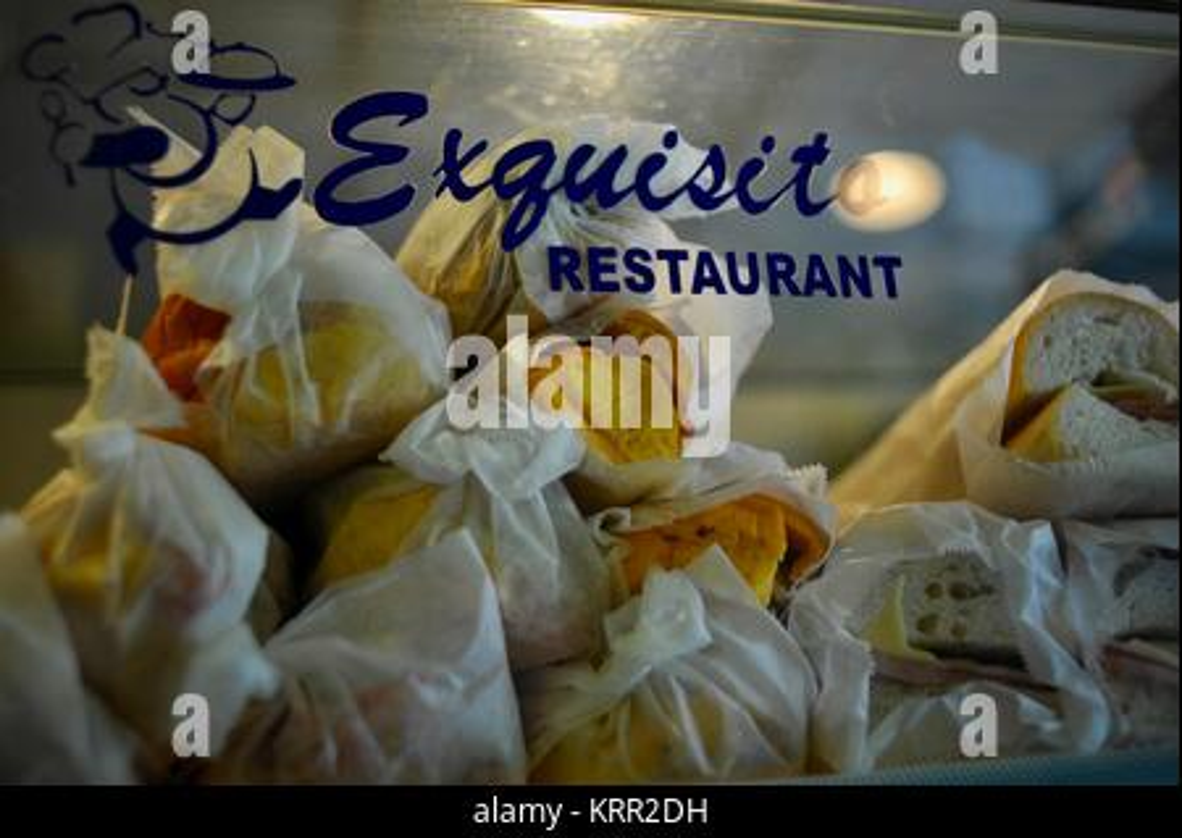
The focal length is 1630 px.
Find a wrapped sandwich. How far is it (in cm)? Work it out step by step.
Pixel: (153, 555)
Endpoints: (95, 329), (216, 749)
Size in the image = √((216 − 95)² + (749 − 329)²) = 437 px
True size ≈ 17.0 cm
Depth = focal length × true size / size in the image = 1630 × 17.0 / 437 = 63.4 cm
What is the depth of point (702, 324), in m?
0.79
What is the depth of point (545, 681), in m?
0.71
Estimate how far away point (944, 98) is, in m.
0.84
